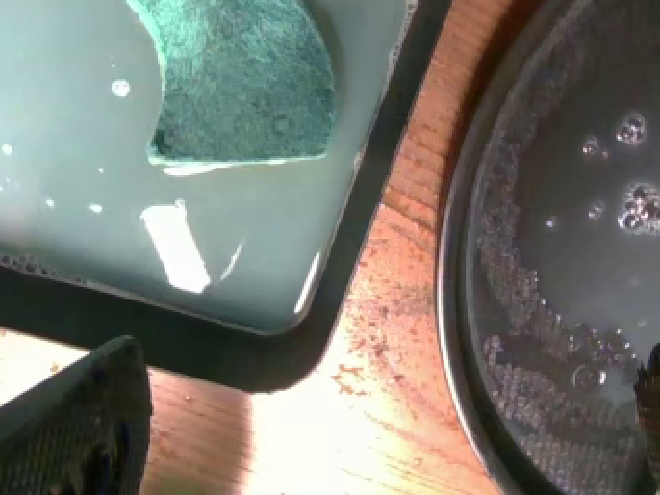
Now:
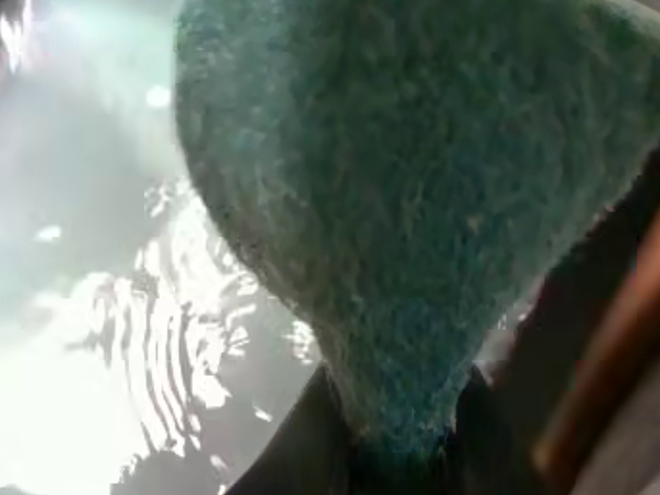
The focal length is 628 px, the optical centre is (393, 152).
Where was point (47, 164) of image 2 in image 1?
out of view
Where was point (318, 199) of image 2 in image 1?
moved
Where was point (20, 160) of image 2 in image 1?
out of view
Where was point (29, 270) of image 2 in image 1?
out of view
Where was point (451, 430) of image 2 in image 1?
on the gripper
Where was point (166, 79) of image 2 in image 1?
out of view
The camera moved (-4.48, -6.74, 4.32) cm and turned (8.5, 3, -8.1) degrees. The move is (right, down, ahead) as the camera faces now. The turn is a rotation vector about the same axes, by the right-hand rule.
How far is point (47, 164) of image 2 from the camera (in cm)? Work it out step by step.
In image 1: out of view, so can't triangulate
Estimated depth ≈ 18.2 cm
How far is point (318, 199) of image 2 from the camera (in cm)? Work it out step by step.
In image 1: it moved, so can't triangulate
Estimated depth ≈ 7.2 cm
